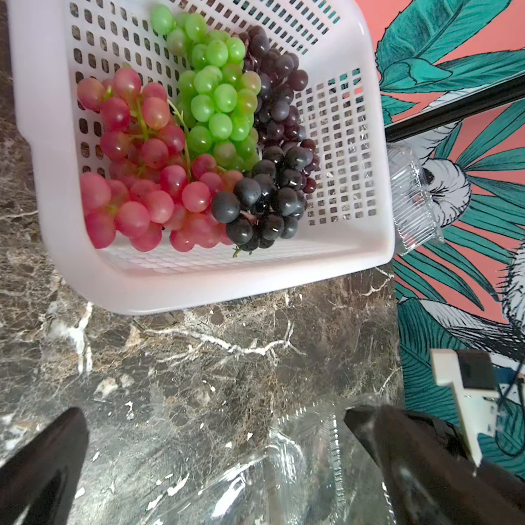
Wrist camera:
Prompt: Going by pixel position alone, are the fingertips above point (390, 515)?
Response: yep

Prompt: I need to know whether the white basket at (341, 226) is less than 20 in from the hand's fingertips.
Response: yep

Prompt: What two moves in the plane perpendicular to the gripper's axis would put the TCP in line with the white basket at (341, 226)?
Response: right 5.2 in and down 1.6 in

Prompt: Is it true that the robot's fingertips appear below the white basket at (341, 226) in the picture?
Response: yep

